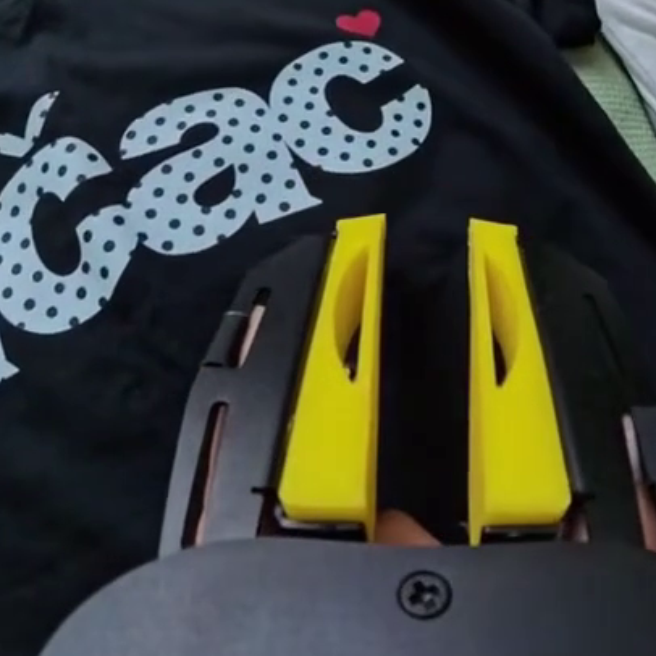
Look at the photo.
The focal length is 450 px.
the spot at pixel (420,490) or the spot at pixel (553,624) in front = the spot at pixel (553,624)
the spot at pixel (159,390) depth from viewpoint = 0.174 m
the spot at pixel (260,78) depth value = 0.208 m
closest to lens, the spot at pixel (538,73) or the spot at pixel (138,336) = the spot at pixel (138,336)
distance camera to the spot at pixel (374,100) = 0.213 m
